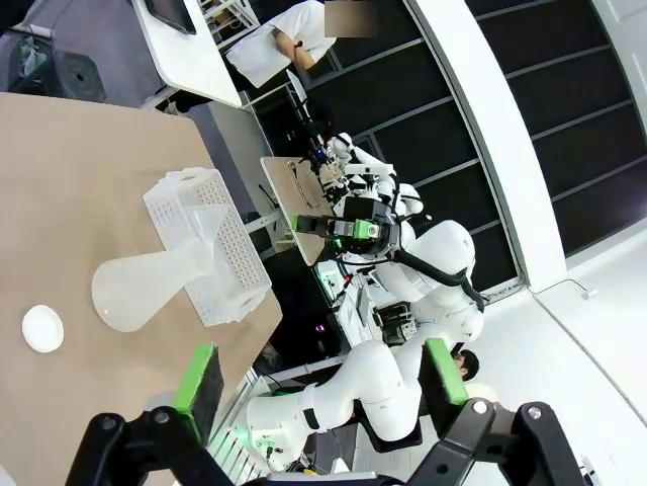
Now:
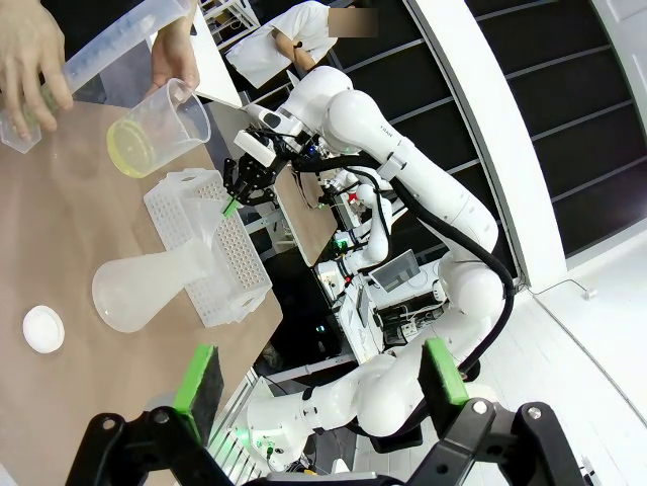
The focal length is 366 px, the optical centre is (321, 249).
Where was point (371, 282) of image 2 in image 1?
[371, 282]
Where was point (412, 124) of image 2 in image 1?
[411, 123]
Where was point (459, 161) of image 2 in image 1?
[459, 160]
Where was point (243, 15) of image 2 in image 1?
[242, 15]
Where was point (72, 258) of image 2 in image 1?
[71, 257]
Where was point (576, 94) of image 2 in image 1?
[576, 94]
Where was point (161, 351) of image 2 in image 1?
[160, 351]
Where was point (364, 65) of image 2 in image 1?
[364, 64]
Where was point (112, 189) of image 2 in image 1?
[112, 188]
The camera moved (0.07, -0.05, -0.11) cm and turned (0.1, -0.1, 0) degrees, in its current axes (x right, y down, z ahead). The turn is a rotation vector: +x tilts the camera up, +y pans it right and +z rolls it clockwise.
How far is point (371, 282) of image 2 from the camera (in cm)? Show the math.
Match in image 1: (371, 282)
Lens distortion: small
Corrected for the turn = (371, 282) rotated by (-0.1, 0.1, 0) degrees = (372, 283)
Parallax in x = 372 - 371 = 1 px, too small to triangulate
Depth by eye ~ 303.3 cm
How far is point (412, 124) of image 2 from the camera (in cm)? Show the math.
Match in image 1: (411, 123)
Lens distortion: too large to triangulate
Depth by eye ~ 421.6 cm
